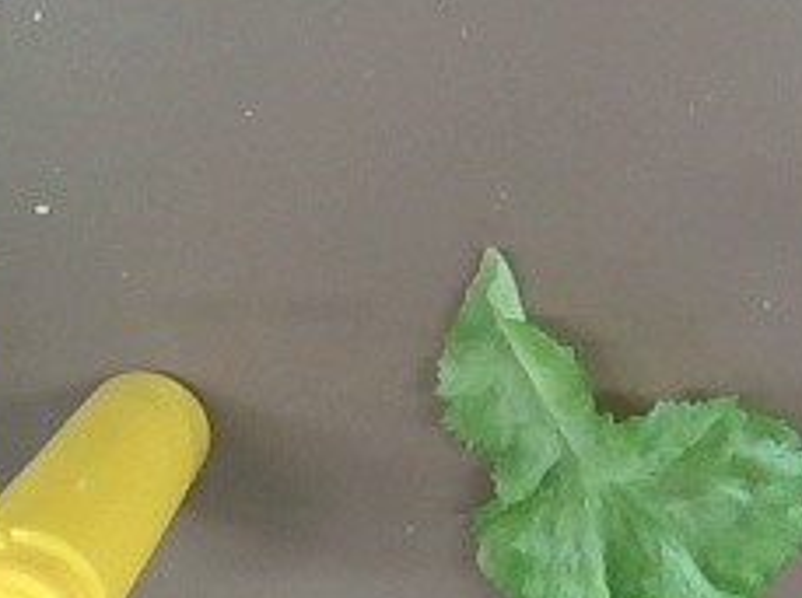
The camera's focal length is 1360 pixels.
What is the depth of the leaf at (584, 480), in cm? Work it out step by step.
Physical size: about 14.4 cm
Opposite edges: (438, 393), (763, 586)
Size in pixels = sqrt((763 - 438)^2 + (586 - 393)^2) = 378 px
Depth = focal length * physical size / size in pixels = 1360 * 14.4 / 378 = 51.8 cm
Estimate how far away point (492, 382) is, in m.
0.489
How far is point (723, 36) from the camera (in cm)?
46.8
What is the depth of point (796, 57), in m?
0.470
